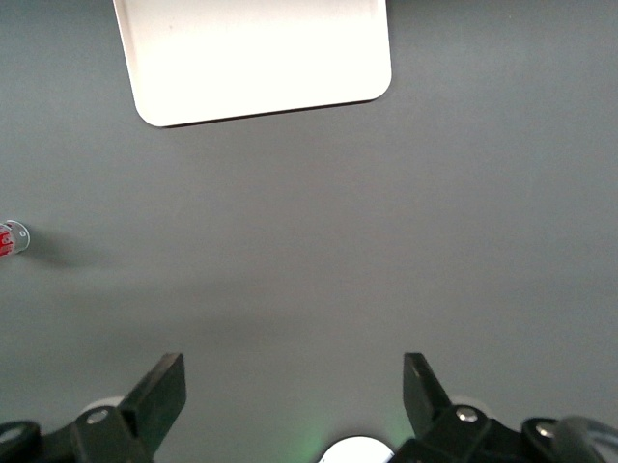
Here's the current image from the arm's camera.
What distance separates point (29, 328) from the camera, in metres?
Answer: 0.615 metres
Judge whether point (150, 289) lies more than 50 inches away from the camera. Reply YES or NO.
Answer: NO
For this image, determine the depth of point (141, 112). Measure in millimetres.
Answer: 547 millimetres
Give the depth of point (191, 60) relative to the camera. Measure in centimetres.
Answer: 53.4 centimetres
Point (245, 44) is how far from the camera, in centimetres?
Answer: 53.2 centimetres
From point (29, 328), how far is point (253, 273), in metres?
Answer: 0.389 metres
